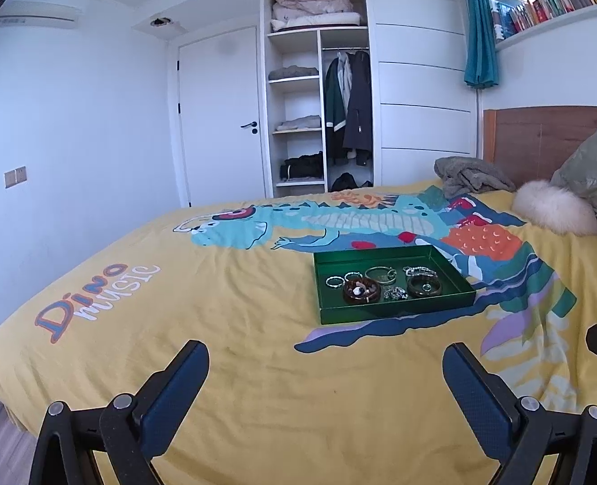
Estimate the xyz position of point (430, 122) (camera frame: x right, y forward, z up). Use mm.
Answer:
(845, 1551, 808)

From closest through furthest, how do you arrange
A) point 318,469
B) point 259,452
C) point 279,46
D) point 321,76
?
point 318,469 → point 259,452 → point 321,76 → point 279,46

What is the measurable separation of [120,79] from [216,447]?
2514 mm

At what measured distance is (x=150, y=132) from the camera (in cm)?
214.8

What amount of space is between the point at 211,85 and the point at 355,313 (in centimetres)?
255.8

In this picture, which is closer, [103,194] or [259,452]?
[259,452]

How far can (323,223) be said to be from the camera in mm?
936

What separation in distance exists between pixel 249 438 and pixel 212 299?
330mm

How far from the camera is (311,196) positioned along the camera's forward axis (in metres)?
1.355

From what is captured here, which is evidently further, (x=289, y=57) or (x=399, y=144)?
(x=289, y=57)

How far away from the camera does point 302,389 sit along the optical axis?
0.336 m

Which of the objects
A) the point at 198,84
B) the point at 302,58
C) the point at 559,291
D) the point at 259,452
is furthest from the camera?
the point at 198,84

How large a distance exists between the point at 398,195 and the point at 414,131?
0.664 meters

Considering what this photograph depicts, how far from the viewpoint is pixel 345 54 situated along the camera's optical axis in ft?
5.465

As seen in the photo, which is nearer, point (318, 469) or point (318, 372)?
point (318, 469)

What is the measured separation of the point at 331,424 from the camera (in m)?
0.279

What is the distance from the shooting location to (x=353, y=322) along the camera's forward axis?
17.93 inches

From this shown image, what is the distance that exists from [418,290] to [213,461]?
46.2cm

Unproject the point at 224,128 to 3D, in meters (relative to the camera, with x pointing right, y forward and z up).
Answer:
(-0.699, 2.357, 1.058)

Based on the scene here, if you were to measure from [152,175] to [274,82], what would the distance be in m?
1.364

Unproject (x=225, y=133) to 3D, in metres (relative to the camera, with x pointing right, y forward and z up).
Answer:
(-0.685, 2.373, 1.007)

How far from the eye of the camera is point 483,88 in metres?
1.283

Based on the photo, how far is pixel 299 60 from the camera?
6.495 ft
